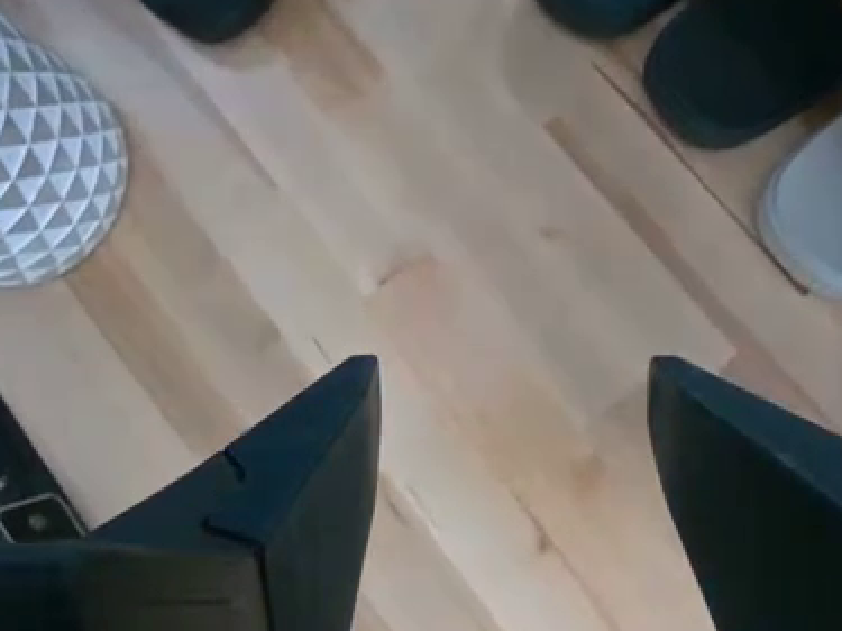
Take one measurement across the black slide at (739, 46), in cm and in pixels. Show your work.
Physical span ≈ 7.4 cm
Opposite edges: (697, 3), (800, 110)
Span in pixels = √((800 - 697)² + (110 - 3)²) = 149 px
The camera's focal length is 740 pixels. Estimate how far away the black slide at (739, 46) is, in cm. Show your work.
Distance = focal length × physical span / span in pixels = 740 × 7.4 / 149 = 36.8 cm
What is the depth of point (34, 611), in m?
0.036
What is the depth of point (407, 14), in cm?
41.3
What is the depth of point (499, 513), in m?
0.367
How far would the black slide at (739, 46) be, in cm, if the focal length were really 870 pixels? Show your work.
Distance = focal length × physical span / span in pixels = 870 × 7.4 / 149 = 43.2 cm
